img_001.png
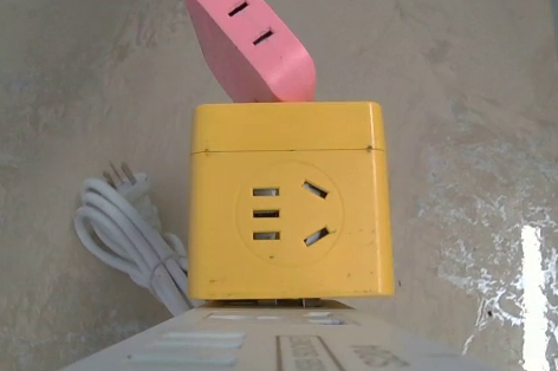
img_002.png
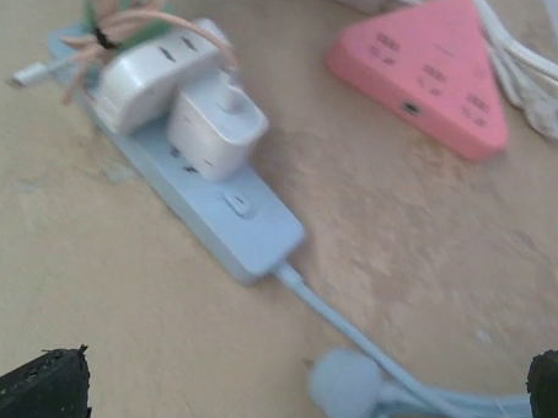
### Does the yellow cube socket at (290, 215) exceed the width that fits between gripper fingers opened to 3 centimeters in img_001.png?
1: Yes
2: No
1: Yes

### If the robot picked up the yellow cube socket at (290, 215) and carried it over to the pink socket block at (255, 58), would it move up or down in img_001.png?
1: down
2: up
2: up

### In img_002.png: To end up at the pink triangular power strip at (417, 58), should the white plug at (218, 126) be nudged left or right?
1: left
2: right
2: right

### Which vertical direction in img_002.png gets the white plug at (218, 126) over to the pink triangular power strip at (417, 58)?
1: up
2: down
1: up

